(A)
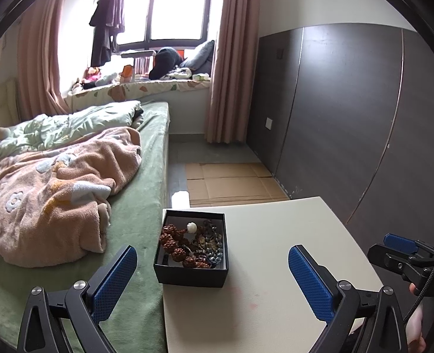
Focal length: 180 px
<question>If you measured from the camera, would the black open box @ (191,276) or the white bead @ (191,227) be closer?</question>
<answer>the black open box</answer>
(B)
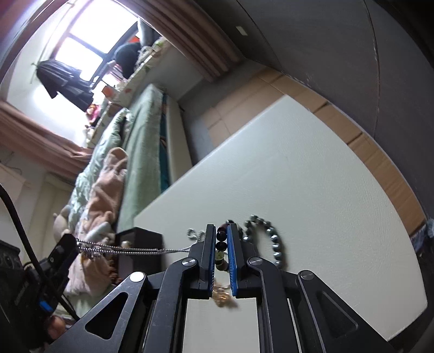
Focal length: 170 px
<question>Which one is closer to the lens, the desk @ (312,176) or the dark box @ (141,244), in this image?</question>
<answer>the desk</answer>
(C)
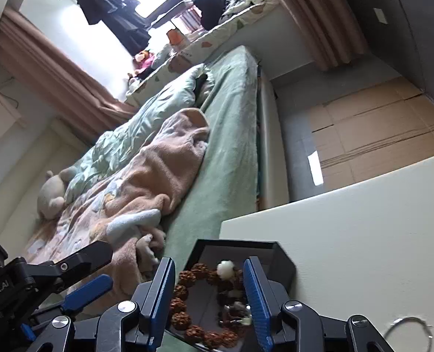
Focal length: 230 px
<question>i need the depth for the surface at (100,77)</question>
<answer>1794 millimeters</answer>
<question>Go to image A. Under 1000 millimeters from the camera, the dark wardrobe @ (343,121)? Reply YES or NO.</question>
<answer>YES</answer>
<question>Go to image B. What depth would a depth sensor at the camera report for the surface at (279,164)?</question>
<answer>203 millimeters</answer>
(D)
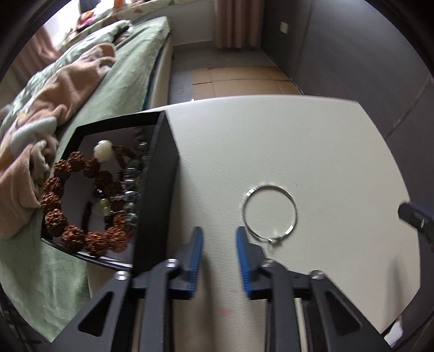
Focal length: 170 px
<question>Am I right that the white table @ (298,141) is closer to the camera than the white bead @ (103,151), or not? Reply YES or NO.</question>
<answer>NO</answer>
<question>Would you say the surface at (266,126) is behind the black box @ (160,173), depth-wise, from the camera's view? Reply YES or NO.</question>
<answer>YES</answer>
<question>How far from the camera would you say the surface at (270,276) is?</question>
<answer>71 millimeters</answer>
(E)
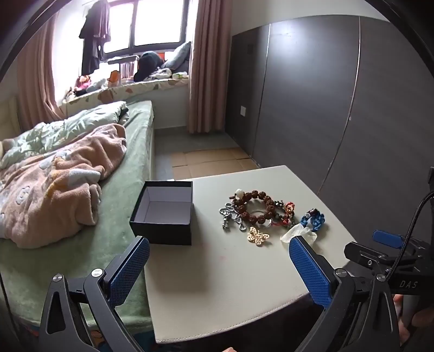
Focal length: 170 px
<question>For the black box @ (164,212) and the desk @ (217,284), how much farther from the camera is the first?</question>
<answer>107 millimeters</answer>
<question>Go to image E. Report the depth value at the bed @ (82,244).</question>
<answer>244 millimeters</answer>
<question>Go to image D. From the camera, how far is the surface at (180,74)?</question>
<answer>974 millimeters</answer>
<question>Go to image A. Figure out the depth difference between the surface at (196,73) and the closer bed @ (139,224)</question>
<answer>1290 millimeters</answer>
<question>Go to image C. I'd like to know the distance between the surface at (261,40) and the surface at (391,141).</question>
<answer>1089 millimeters</answer>
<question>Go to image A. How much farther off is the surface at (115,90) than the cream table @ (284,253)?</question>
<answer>1073 millimeters</answer>
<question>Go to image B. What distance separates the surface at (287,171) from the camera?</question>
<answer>192 millimeters</answer>
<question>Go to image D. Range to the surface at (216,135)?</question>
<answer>174 millimeters</answer>
